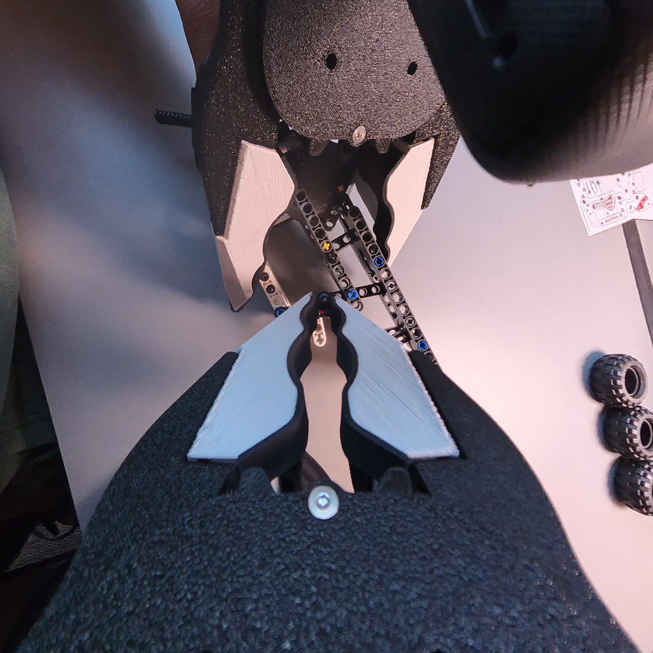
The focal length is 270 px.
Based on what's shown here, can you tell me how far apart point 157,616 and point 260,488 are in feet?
0.072

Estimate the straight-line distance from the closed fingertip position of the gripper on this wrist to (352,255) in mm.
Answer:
88

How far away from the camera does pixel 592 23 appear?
0.112 feet

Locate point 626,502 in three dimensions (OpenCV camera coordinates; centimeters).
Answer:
(31.6, 18.5, 28.9)

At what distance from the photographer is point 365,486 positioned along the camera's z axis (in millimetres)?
211

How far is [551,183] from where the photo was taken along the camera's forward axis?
0.304 metres

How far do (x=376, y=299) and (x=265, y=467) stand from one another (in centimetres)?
18.3

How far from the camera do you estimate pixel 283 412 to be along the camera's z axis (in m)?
0.074

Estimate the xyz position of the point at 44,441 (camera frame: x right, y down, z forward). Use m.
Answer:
(-0.166, 0.067, 0.161)

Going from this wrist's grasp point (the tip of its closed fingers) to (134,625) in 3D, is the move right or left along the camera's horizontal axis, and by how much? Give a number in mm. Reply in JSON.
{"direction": "left", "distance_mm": 27}

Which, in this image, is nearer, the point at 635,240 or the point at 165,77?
the point at 165,77

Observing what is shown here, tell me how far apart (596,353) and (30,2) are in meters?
0.556

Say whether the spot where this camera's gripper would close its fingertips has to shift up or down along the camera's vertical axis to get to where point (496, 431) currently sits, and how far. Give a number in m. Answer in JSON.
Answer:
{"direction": "down", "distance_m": 0.041}

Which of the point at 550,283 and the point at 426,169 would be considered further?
the point at 550,283

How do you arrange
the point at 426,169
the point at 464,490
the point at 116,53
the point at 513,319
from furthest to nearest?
the point at 513,319
the point at 116,53
the point at 426,169
the point at 464,490

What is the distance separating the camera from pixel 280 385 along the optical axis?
8.2cm

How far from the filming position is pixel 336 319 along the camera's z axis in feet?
0.416

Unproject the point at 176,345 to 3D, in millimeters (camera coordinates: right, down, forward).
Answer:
(-101, 13, 184)

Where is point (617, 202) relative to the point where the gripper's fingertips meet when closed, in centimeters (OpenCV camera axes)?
(35.2, -13.5, 17.8)

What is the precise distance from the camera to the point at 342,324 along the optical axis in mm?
115

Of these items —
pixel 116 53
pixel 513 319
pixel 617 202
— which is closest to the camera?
pixel 116 53

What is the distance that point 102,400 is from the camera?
0.169 m

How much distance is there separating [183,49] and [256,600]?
30.2cm

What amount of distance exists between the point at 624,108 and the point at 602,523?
0.429m

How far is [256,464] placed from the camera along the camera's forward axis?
0.210ft

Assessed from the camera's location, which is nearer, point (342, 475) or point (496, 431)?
point (496, 431)

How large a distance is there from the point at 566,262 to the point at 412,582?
0.377 meters
